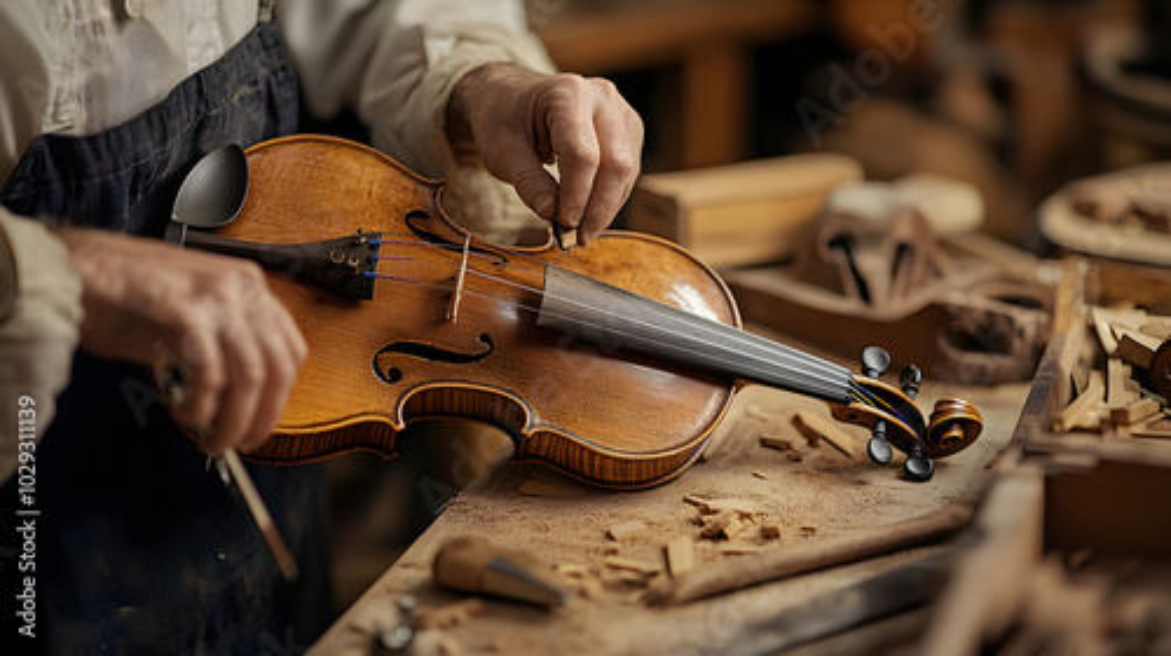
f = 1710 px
depth to the wooden block located at (738, 205) - 4 ft
